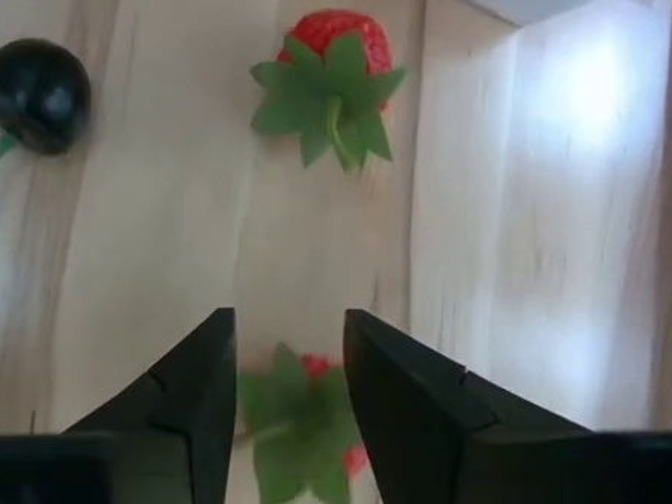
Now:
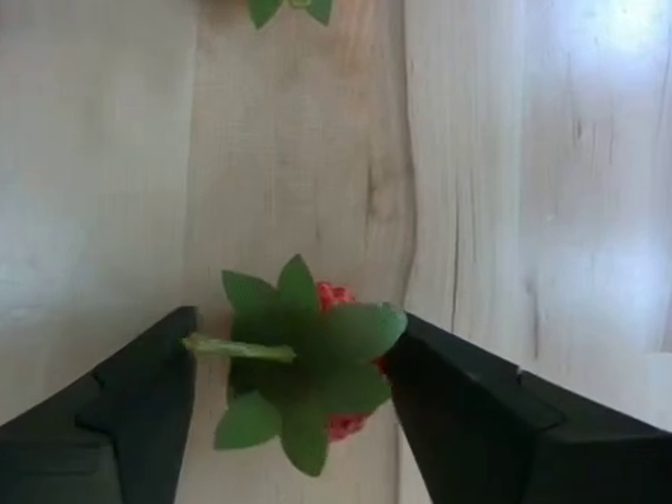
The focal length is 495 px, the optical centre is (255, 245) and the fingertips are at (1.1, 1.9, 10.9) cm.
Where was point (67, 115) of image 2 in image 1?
[144, 216]
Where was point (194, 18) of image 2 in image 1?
[253, 147]
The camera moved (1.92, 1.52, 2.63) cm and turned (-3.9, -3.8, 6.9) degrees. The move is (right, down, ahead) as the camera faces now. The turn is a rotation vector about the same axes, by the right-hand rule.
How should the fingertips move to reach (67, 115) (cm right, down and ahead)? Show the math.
Same point in image 1: (144, 216)
Lens distortion: small
Corrected for the turn = (144, 216) rotated by (3.9, 3.8, -6.9) degrees = (173, 194)
Shift in x = 173 - 67 = 106 px
Pixels from centre = 173 - 255 = -82 px
Depth = (focal length * move right - pixels from centre * move ahead) / shift = (495 * 1.92 - (-82) * 2.63) / 106 = (950.4 - (-215.66)) / 106 = 1166.06 / 106 = 11.0 cm
Right of the camera = (x - centre x) * depth / focal length = (67 - 255) * 11.0 / 495 = -4.2 cm
Down from the camera = (y - centre y) * depth / focal length = (115 - 245) * 11.0 / 495 = -2.9 cm
Offset = (right, down, depth) - fingertips = (-4.2, -2.9, 11.0) - (1.1, 1.9, 10.9) = (-5.3, -4.8, 0.1) cm
Between the fingers? no
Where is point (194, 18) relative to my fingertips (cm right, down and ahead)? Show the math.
Same point in image 1: (253, 147)
Lens distortion: small
Corrected for the turn = (253, 147) rotated by (3.9, 3.8, -6.9) degrees = (272, 110)
Shift in y = 110 - 18 = 92 px
Pixels from centre = 110 - 245 = -135 px
Depth = (focal length * move down - pixels from centre * move ahead) / shift = (495 * 1.52 - (-135) * 2.63) / 92 = (752.4 - (-355.05)) / 92 = 1107.45 / 92 = 12.0 cm
Right of the camera = (x - centre x) * depth / focal length = (194 - 255) * 12.0 / 495 = -1.5 cm
Down from the camera = (y - centre y) * depth / focal length = (18 - 245) * 12.0 / 495 = -5.5 cm
Offset = (right, down, depth) - fingertips = (-1.5, -5.5, 12.0) - (1.1, 1.9, 10.9) = (-2.6, -7.4, 1.1) cm
Between the fingers? no
